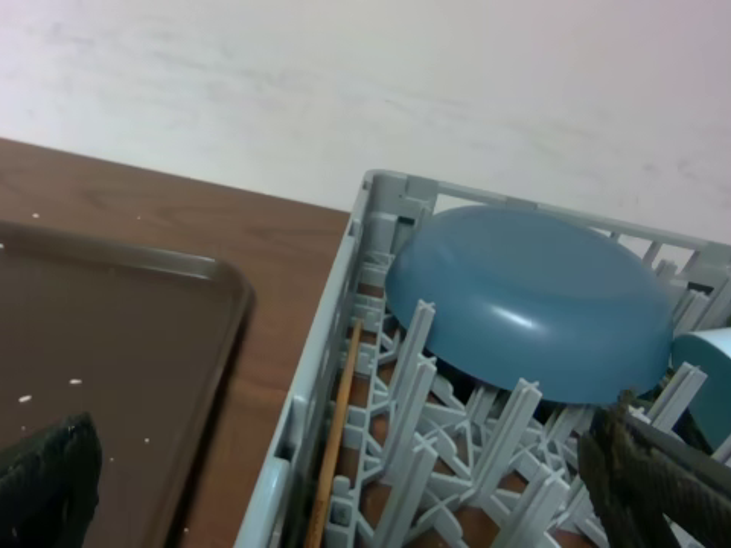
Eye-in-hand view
**Question:** gap between jaw tips and the wooden stick @ (322, 504)?
**Answer:** ~17.3 cm.

